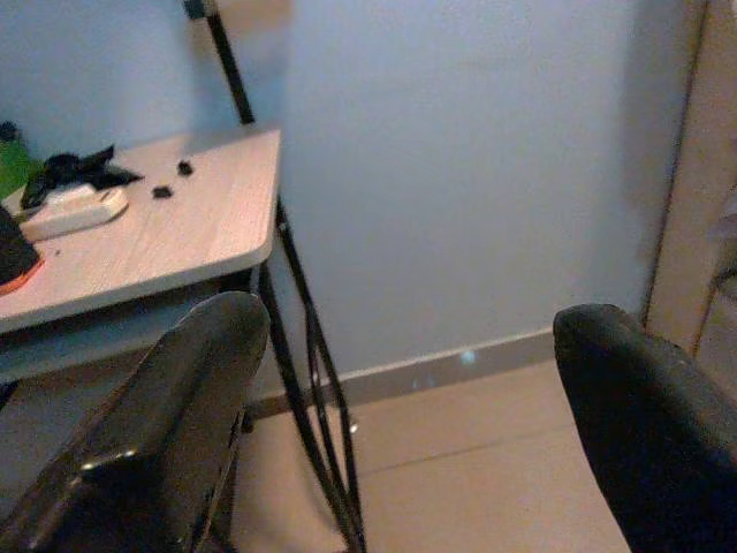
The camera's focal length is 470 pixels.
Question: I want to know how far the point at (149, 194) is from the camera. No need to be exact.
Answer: Approximately 56 centimetres.

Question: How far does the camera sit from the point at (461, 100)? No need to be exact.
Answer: I'd say 76 centimetres.

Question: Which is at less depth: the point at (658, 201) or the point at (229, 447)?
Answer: The nearer one is the point at (229, 447).

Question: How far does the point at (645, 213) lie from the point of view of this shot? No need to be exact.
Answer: The camera is 92 centimetres from the point at (645, 213).

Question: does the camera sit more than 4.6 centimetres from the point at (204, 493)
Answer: Yep

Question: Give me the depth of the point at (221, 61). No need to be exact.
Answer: It's roughly 66 centimetres from the lens.

